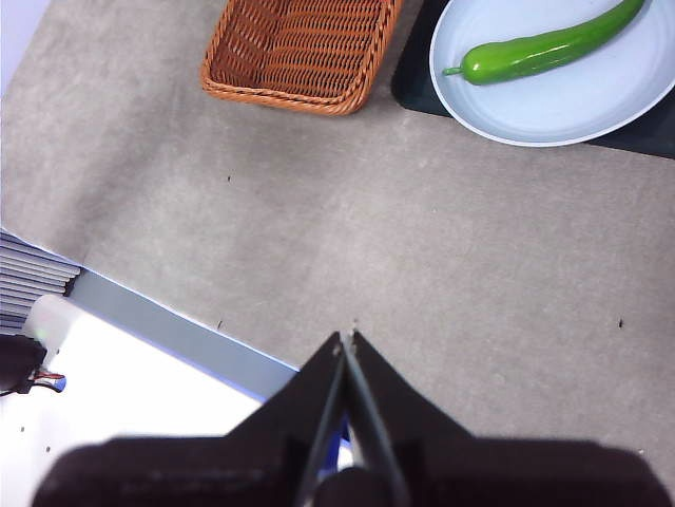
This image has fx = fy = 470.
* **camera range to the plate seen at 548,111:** 0.391 meters
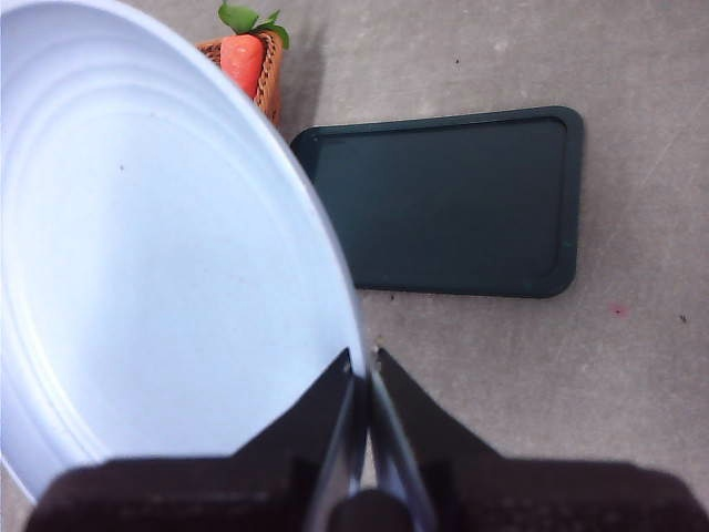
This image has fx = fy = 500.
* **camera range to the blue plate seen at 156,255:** 0.173 meters
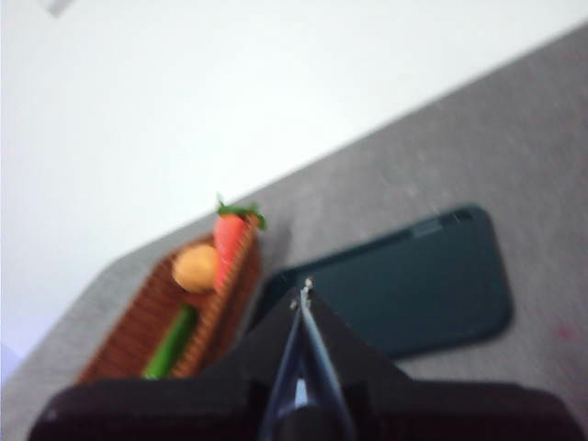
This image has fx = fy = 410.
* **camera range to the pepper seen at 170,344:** 0.471 meters
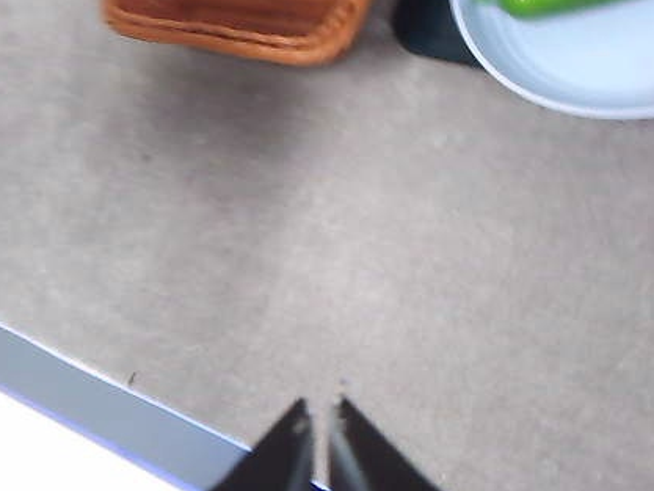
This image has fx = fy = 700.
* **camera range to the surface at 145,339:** 0.473 meters
